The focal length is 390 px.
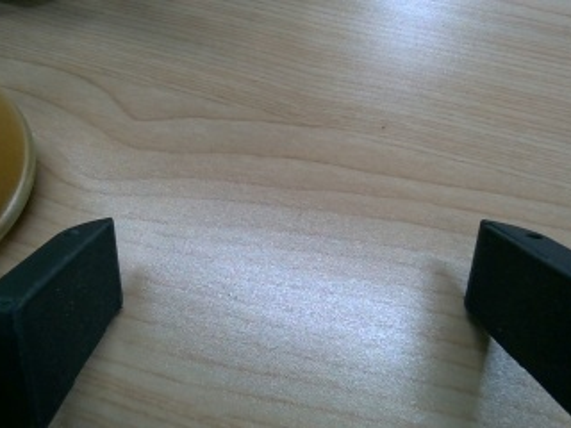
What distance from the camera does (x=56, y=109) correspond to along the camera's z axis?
0.123 m

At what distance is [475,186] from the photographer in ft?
0.387

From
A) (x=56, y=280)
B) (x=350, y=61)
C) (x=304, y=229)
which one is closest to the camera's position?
(x=56, y=280)

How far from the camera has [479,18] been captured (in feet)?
0.519

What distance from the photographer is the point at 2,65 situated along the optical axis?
0.131 meters

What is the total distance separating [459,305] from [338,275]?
1.13 inches

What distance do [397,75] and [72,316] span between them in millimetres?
126

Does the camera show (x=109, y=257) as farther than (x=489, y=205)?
No

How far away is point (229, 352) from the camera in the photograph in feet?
0.290

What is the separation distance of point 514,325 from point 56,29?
171 mm

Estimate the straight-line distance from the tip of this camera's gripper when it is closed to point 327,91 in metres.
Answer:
0.055

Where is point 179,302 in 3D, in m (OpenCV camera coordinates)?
(-0.026, 0.022, 0.093)

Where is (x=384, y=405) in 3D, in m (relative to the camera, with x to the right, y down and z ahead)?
(0.021, 0.041, 0.085)

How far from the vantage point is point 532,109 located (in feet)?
0.440

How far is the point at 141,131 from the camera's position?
121 millimetres

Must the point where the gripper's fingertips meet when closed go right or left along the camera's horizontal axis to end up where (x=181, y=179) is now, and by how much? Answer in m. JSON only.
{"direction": "left", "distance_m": 0.032}

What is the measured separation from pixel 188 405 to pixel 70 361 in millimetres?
28

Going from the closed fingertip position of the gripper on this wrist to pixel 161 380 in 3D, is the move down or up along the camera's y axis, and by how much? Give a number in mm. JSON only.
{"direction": "down", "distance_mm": 29}

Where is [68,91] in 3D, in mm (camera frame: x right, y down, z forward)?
(-74, -42, 127)

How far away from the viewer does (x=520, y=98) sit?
0.449 ft

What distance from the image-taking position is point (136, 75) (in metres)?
0.133

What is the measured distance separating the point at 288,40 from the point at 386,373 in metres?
0.119

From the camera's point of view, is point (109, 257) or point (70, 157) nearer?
point (109, 257)

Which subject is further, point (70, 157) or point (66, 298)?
point (70, 157)

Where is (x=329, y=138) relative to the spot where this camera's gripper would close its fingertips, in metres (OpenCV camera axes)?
(0.013, -0.031, 0.012)

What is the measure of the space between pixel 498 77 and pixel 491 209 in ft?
0.197

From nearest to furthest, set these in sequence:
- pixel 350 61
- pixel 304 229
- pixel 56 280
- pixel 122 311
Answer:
pixel 56 280 < pixel 122 311 < pixel 304 229 < pixel 350 61
